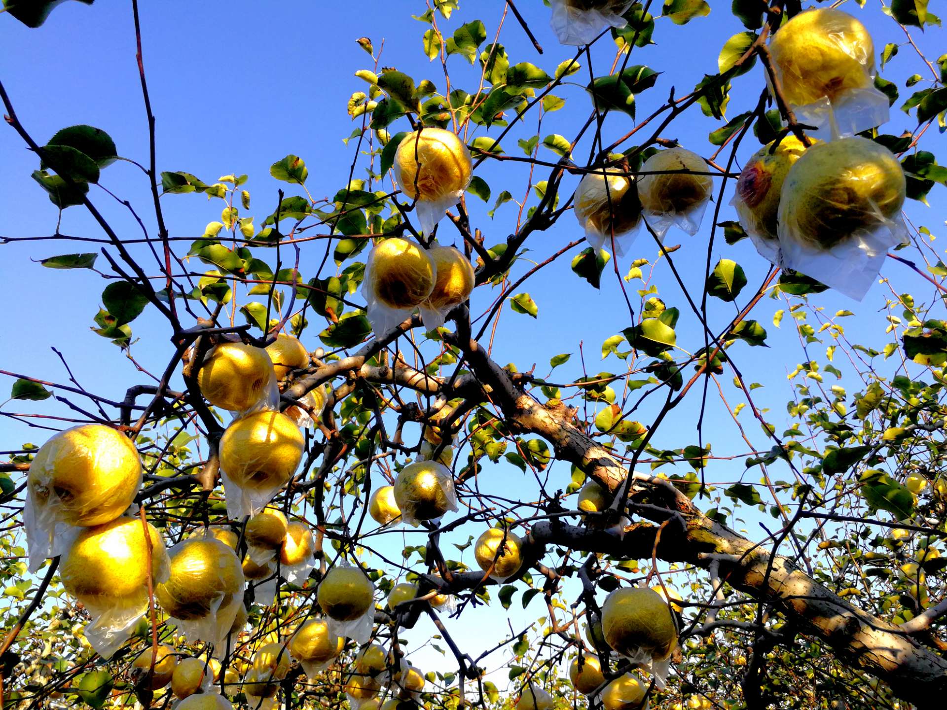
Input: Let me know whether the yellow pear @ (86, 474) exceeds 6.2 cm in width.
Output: Yes.
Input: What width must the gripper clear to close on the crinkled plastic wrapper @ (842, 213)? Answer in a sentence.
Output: Width-wise, the crinkled plastic wrapper @ (842, 213) comes in at 11.1 cm.
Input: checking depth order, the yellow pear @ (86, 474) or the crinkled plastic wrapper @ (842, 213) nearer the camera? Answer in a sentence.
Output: In the depth comparison of the yellow pear @ (86, 474) and the crinkled plastic wrapper @ (842, 213), the closer one is the crinkled plastic wrapper.
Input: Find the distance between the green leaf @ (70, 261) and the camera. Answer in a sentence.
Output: The scene depth at the green leaf @ (70, 261) is 70.3 cm.
